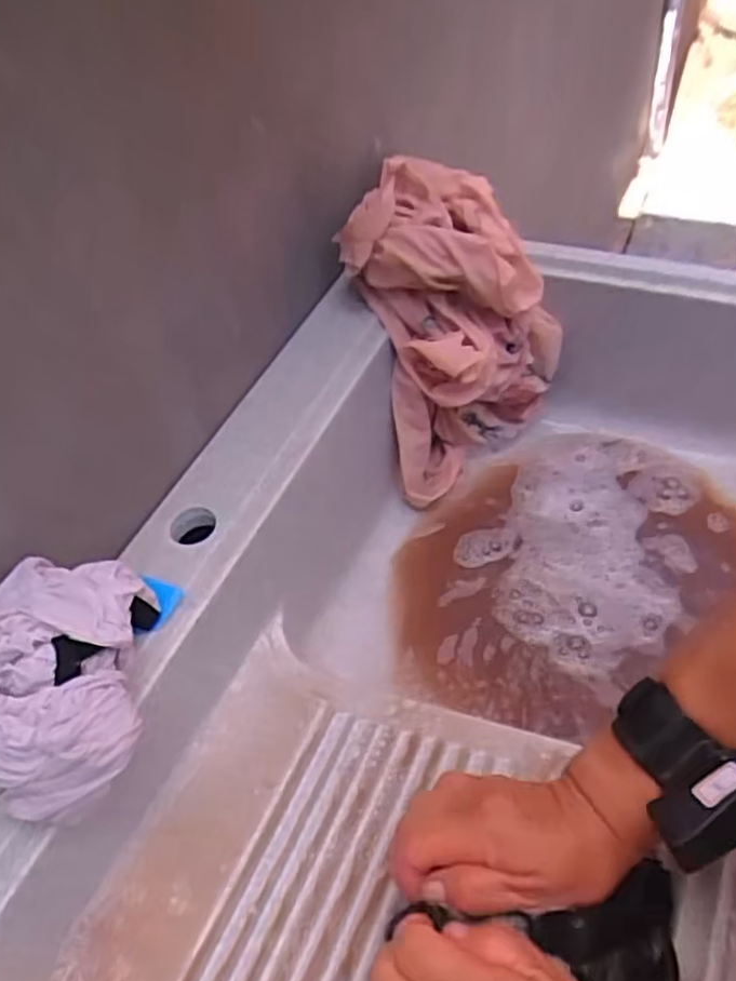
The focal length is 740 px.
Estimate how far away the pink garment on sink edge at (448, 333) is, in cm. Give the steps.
Edge pixels: (391, 156), (471, 454)
True size ≈ 30.4 cm
Size in the image = √((471 − 391)² + (454 − 156)²) = 309 px
Distance from the camera = focal length × true size / size in the image = 740 × 30.4 / 309 = 72.8 cm
